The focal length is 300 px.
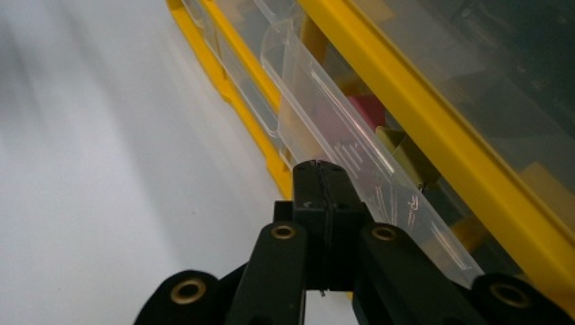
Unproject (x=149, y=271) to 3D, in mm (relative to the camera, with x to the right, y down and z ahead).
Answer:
(-123, 98, 262)

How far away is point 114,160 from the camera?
0.987 feet

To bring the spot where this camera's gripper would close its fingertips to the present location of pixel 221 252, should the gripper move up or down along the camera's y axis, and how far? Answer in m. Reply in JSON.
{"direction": "down", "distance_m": 0.077}

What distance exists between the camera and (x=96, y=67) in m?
0.344

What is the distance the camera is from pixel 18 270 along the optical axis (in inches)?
10.11

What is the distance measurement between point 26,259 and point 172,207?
0.429 ft

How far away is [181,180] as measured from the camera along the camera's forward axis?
296 millimetres

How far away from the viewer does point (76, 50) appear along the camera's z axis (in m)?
0.351

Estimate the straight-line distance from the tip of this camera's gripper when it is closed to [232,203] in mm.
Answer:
191

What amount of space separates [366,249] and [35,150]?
363 mm

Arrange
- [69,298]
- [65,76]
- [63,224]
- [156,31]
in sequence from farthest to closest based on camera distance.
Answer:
[156,31]
[65,76]
[63,224]
[69,298]

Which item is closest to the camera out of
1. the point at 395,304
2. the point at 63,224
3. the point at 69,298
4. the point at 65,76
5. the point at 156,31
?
the point at 395,304

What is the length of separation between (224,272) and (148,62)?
258 millimetres

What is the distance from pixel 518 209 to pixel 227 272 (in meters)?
0.237

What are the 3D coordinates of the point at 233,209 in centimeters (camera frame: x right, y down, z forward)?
(-5.2, 4.6, 28.7)

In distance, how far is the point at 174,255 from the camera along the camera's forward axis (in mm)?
268

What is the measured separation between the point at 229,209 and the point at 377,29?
22.8 centimetres

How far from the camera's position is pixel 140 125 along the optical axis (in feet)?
1.044

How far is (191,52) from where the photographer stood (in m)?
0.360

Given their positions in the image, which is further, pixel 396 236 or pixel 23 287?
pixel 23 287

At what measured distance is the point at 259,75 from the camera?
0.204 meters

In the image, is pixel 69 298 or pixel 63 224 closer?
pixel 69 298

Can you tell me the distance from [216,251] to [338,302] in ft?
0.390

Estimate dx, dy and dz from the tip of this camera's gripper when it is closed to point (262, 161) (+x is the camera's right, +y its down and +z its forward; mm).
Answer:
(-35, -7, 195)

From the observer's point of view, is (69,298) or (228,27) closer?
(228,27)

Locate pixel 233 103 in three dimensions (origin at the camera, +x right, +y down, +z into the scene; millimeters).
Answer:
(-56, -61, 307)

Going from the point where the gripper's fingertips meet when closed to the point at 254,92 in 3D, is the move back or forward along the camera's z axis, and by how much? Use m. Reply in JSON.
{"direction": "forward", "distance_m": 0.103}
